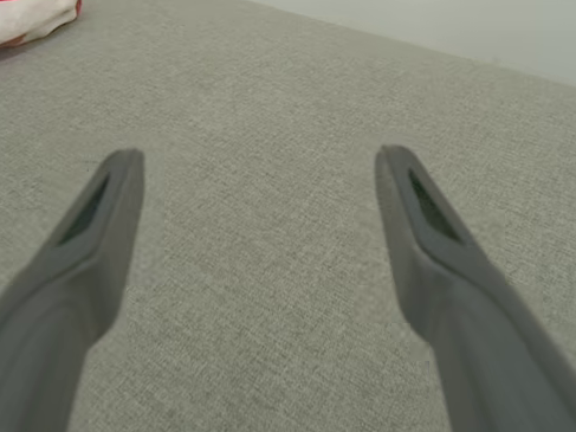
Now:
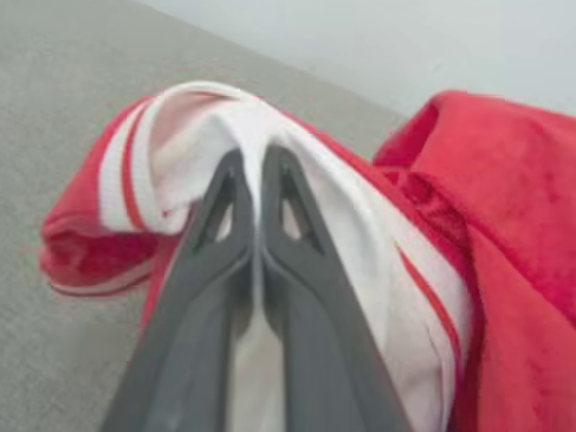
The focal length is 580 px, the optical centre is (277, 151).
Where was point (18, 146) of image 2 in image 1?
[241, 176]
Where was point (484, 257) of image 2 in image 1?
moved
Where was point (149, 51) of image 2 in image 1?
[346, 63]
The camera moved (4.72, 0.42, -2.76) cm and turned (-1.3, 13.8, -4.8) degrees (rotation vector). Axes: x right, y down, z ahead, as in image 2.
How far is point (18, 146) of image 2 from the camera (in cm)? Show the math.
Same point in image 1: (241, 176)
Lens distortion: small
With the camera's turn undone = (241, 176) rotated by (1.3, -13.8, 4.8) degrees = (94, 154)
Disparity in x = 94 − 18 = 76 px
Pixels from centre = 94 − 277 = -183 px
Depth = (focal length × move right − pixels from centre × move ahead) ÷ disparity = (580 × 4.72 − (-183) × (-2.76)) ÷ 76 = (2737.6 − 505.08) ÷ 76 = 2232.52 ÷ 76 = 29.4 cm
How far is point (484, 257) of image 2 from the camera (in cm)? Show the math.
Same point in image 1: it moved, so can't triangulate
Depth by eye ≈ 13.5 cm
